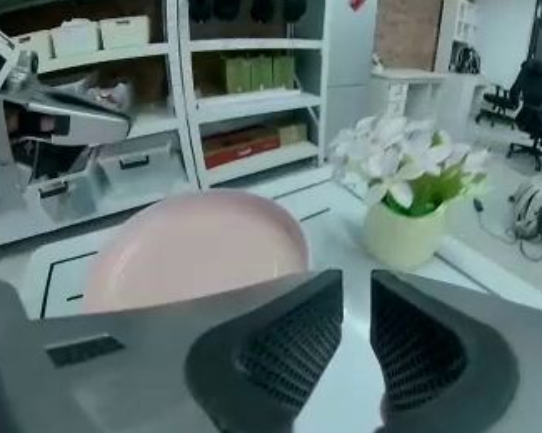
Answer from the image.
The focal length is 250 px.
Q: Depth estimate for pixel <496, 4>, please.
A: 2.16m
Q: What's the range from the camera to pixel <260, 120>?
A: 2.28m
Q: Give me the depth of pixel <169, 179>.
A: 1.75m
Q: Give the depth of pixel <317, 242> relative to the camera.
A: 0.38m
